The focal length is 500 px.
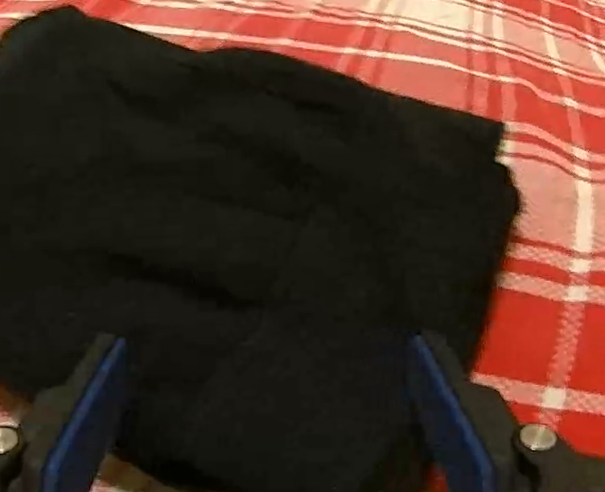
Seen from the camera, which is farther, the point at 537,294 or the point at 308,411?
the point at 537,294

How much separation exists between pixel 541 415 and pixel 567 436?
0.034 feet

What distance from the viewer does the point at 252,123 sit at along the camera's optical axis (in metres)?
0.163

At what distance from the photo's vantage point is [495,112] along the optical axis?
21.2 cm

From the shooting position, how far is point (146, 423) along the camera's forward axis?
0.120 m

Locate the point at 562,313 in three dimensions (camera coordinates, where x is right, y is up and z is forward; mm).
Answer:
(86, -23, 145)

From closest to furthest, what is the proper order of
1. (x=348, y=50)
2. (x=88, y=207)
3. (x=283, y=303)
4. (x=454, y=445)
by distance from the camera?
(x=454, y=445) < (x=283, y=303) < (x=88, y=207) < (x=348, y=50)

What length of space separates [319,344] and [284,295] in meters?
0.017

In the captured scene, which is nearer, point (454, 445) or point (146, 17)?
point (454, 445)

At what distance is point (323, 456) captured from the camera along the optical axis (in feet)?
0.366

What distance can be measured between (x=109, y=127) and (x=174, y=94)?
0.028 metres

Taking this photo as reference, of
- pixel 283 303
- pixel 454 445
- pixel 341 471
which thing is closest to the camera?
pixel 454 445

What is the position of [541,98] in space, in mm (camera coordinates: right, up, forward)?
(122, 72, 221)

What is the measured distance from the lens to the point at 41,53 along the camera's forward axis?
0.200 metres

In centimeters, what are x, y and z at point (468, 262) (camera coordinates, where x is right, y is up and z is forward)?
(4.9, -0.5, 14.1)

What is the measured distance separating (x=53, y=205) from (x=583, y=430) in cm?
18.8

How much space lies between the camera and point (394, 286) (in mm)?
136

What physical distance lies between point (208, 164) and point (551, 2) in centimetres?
32.0

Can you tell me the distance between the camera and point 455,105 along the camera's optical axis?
0.215 m

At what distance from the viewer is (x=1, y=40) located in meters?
0.224

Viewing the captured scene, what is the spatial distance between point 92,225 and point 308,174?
7.3 cm

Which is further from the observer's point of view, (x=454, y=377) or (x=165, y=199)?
(x=165, y=199)

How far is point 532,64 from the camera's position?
247 millimetres
